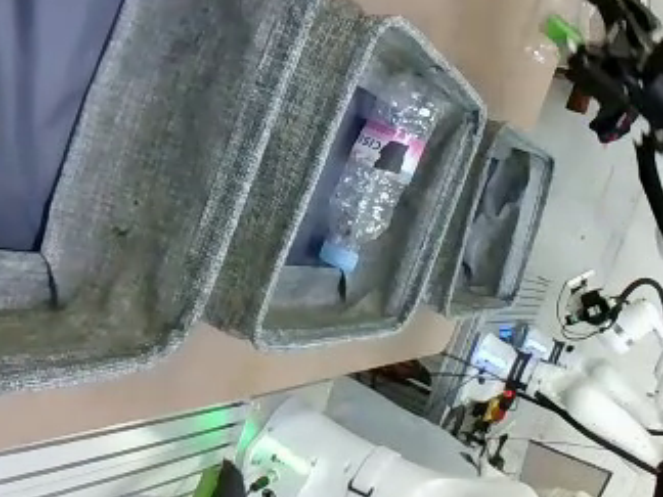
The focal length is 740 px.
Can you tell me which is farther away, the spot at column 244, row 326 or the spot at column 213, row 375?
the spot at column 213, row 375

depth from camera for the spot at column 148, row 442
30.9 inches

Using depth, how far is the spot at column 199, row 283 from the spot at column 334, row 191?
10.4 inches

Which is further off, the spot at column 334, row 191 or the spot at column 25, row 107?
the spot at column 334, row 191

